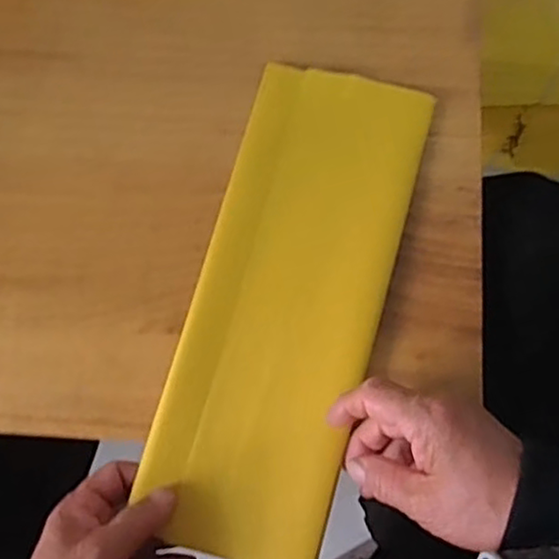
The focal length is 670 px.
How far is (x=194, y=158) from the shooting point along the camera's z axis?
473 millimetres

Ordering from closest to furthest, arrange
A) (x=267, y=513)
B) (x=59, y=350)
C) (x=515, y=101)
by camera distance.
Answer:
(x=267, y=513) < (x=59, y=350) < (x=515, y=101)

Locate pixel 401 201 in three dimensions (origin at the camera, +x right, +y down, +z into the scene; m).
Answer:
(0.082, -0.053, 0.441)

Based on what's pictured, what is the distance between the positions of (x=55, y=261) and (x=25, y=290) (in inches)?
1.06

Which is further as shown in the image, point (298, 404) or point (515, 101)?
point (515, 101)

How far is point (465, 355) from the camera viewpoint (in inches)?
16.55

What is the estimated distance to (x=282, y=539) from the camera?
389 millimetres

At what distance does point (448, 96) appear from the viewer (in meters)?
0.465

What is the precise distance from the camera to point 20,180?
18.47 inches

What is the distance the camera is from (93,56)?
49.1 cm

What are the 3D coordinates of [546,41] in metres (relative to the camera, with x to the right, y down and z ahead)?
(0.291, -0.259, 0.707)

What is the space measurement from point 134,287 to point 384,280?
0.163 m

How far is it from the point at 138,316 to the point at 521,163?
1.911ft

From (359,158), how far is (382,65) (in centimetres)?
8.4

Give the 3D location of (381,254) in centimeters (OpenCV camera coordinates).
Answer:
(6.7, -1.6, 43.0)

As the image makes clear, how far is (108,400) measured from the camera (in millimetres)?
428

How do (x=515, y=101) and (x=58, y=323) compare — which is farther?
(x=515, y=101)

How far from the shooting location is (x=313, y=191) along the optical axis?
443mm

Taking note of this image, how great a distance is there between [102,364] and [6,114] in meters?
0.194

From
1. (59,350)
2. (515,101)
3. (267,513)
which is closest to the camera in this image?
(267,513)

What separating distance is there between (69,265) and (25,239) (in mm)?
36

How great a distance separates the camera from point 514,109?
0.779m

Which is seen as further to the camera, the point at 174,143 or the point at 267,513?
the point at 174,143
